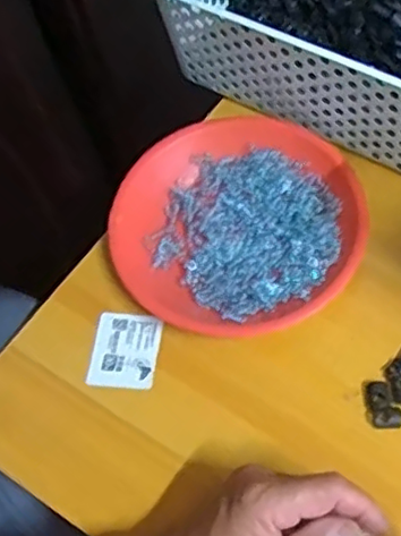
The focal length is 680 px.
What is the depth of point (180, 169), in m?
0.527
